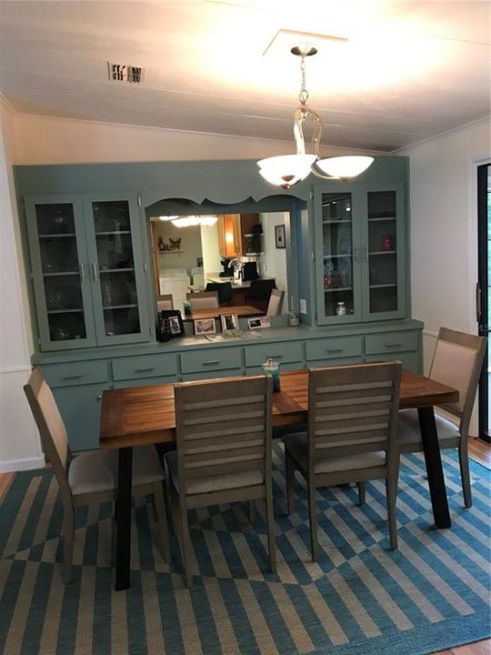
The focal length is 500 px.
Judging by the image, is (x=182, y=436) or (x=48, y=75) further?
(x=48, y=75)

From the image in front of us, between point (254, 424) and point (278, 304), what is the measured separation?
2456 millimetres

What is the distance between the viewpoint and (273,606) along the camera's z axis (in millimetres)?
2162

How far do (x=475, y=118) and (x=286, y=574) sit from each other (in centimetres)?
306

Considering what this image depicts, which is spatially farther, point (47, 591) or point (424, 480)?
point (424, 480)

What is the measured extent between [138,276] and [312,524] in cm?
234

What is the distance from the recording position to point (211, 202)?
13.8 ft

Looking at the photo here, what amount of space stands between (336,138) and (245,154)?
78cm

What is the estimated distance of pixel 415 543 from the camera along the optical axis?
2537 millimetres

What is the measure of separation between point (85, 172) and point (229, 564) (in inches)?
114

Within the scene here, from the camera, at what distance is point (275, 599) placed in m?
2.20

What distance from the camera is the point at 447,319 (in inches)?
156

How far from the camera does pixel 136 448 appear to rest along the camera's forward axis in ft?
9.01

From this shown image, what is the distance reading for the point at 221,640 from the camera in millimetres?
1992

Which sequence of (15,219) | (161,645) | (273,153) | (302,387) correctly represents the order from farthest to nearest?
(273,153) → (15,219) → (302,387) → (161,645)

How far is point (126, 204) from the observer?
12.6 feet

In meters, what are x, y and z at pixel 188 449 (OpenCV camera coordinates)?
(-0.25, 0.54, 2.21)

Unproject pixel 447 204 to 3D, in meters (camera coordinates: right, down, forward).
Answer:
(1.54, -0.93, 3.83)

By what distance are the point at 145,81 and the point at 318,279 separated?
2.04 meters

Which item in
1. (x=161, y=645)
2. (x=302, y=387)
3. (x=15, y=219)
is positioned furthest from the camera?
(x=15, y=219)

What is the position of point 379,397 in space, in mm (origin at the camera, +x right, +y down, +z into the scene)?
(620, 322, 2332)

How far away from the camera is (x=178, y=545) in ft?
8.61

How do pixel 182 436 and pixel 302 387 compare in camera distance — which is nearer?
pixel 182 436
